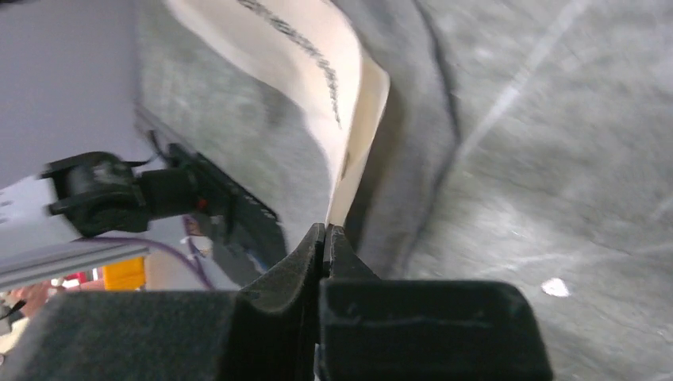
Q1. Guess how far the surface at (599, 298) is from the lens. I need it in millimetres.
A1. The camera is 152 mm from the surface at (599, 298).

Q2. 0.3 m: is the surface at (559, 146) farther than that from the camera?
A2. No.

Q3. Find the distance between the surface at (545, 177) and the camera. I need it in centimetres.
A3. I'd estimate 16.1 cm.

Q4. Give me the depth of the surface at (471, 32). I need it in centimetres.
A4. Looks like 17.7 cm.

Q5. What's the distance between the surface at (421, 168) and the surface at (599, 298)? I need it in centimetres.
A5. The distance is about 10.7 cm.

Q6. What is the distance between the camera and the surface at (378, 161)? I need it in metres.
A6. Its depth is about 0.233 m.

